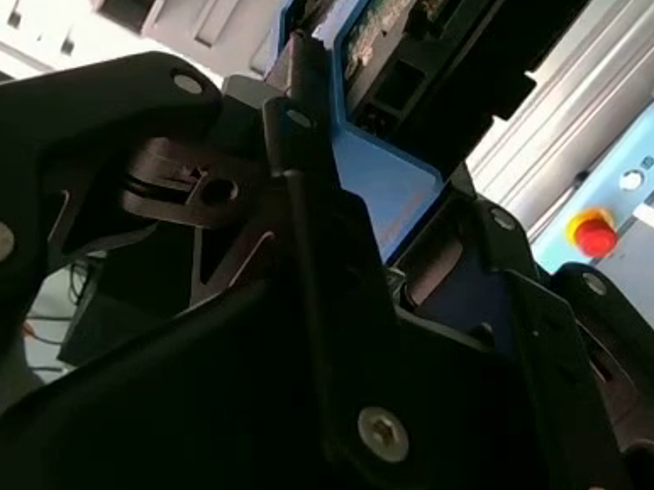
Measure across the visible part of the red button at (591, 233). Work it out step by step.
Physical span ≈ 3.1 cm
Edges: (580, 222), (609, 251)
Apparent span = √((609 - 580)² + (251 - 222)²) = 41 px
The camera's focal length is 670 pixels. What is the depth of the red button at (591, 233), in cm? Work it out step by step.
Distance from the camera = focal length × physical span / apparent span = 670 × 3.1 / 41 = 50.7 cm
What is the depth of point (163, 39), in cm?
47.1
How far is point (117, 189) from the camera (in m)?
0.103
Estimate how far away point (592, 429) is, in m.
0.081
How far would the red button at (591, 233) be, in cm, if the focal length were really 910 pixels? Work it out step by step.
Distance from the camera = focal length × physical span / apparent span = 910 × 3.1 / 41 = 68.8 cm
